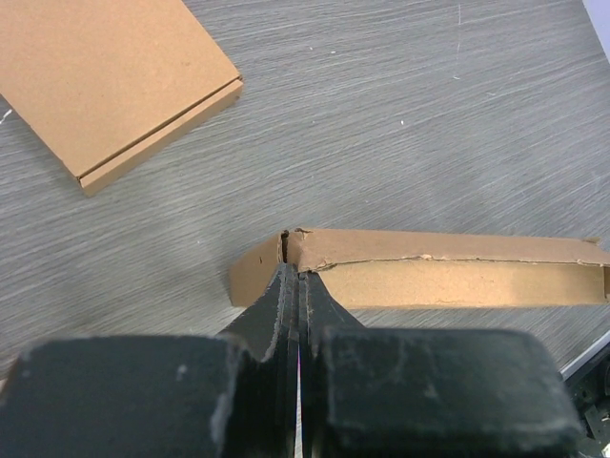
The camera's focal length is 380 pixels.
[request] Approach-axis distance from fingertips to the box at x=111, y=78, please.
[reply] Around 14.5cm
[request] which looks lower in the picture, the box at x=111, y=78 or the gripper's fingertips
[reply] The gripper's fingertips
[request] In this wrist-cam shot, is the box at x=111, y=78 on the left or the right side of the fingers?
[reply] Left
